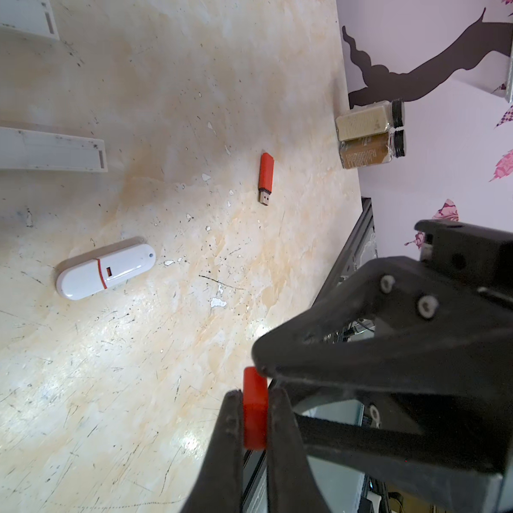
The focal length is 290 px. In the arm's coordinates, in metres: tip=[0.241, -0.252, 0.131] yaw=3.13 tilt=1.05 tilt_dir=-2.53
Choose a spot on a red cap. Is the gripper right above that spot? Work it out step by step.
Red cap: pixel (254, 417)
Going straight down, the gripper lands at: (80, 348)
Offset right in the picture ≈ -0.008 m (measured parallel to the ground, though from here the point appears right of the landing spot)
Offset up in the picture ≈ 0.002 m
Picture right, in the arm's axes = (cos(yaw), sin(yaw)) = (cos(3.13), sin(3.13)) = (-1.000, 0.012)
Picture up, in the arm's axes = (-sin(yaw), cos(yaw)) = (-0.012, -1.000)
Move = offset right × picture right + offset up × picture up = -0.008 × (-1.000, 0.012) + 0.002 × (-0.012, -1.000) = (0.008, -0.002) m
Goal = tip + move = (0.241, -0.252) + (0.008, -0.002) = (0.249, -0.254) m
Length of the move = √(0.008² + (-0.002)²) = 0.008 m
Lined up (within 0.02 m)? 0.008 < 0.02, so yes
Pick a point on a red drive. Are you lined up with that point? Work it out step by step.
Red drive: pixel (267, 178)
Going straight down, the gripper lands at: (80, 348)
Offset right in the picture ≈ 0.186 m
Offset up in the picture ≈ 0.134 m
Picture right, in the arm's axes = (cos(yaw), sin(yaw)) = (cos(3.13), sin(3.13)) = (-1.000, 0.012)
Picture up, in the arm's axes = (-sin(yaw), cos(yaw)) = (-0.012, -1.000)
Move = offset right × picture right + offset up × picture up = 0.186 × (-1.000, 0.012) + 0.134 × (-0.012, -1.000) = (-0.188, -0.132) m
Goal = tip + move = (0.241, -0.252) + (-0.188, -0.132) = (0.053, -0.384) m
Length of the move = √((-0.188)² + (-0.132)²) = 0.230 m
Lined up (within 0.02 m)? 0.230 ≥ 0.02, so no
